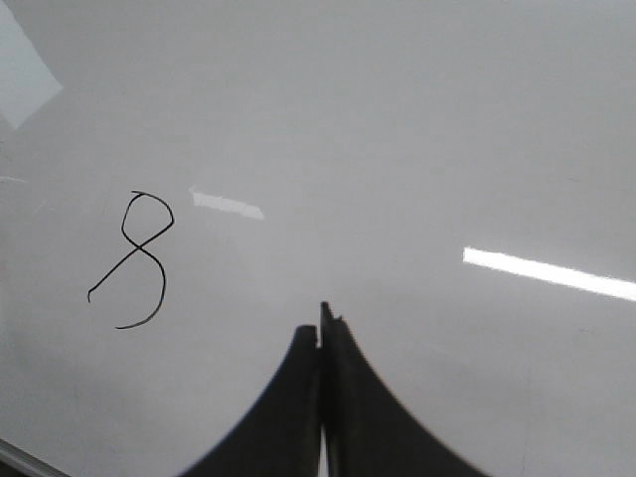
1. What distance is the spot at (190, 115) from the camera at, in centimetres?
about 45.2 cm
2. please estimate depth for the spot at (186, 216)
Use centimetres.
about 44.1 cm
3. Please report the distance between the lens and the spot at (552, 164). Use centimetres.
about 34.0 cm
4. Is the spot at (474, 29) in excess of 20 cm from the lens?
yes
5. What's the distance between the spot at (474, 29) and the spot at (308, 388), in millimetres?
about 356 mm
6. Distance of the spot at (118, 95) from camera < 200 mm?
no
